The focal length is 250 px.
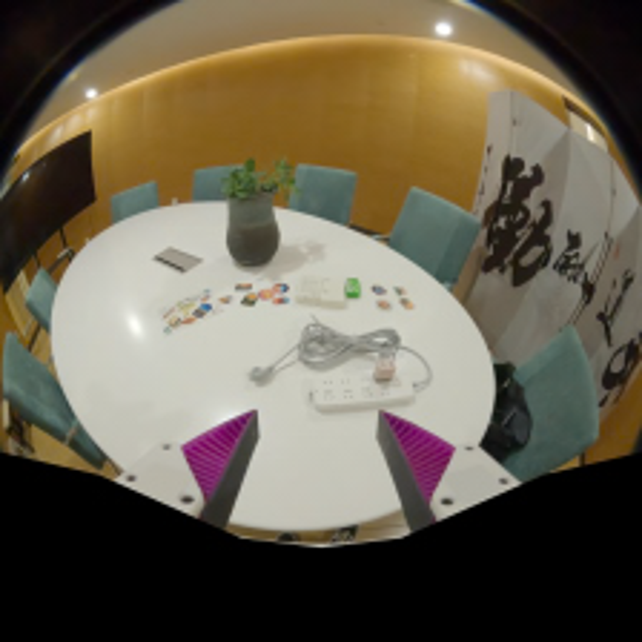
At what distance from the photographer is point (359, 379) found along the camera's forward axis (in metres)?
0.55

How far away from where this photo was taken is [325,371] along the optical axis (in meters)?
0.60

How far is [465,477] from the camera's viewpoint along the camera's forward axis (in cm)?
7.2

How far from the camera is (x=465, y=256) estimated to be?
1119mm

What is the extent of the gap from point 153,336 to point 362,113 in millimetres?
2759

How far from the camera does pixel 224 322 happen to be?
693 mm

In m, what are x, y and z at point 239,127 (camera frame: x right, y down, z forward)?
(-1.045, -2.450, 2.337)

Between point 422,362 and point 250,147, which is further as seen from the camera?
point 250,147

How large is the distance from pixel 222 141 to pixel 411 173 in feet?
7.70

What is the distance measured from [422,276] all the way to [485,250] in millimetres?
614

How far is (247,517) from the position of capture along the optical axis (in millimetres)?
338

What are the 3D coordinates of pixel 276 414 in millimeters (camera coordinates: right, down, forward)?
(-97, 202, 509)

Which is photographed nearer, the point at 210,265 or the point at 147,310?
the point at 147,310

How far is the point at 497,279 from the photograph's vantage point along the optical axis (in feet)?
4.05

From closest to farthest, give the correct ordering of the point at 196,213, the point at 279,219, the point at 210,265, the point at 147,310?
1. the point at 147,310
2. the point at 210,265
3. the point at 279,219
4. the point at 196,213

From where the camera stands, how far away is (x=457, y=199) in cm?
199.5

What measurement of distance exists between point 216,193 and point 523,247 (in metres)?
2.14

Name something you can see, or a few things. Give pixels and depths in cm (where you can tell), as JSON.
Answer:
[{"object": "green plant", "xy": [245, 181], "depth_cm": 66.5}, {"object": "calligraphy screen", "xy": [551, 245]}, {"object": "white oval table", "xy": [116, 345], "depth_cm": 58.0}, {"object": "white power strip", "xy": [353, 394], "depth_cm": 52.5}]
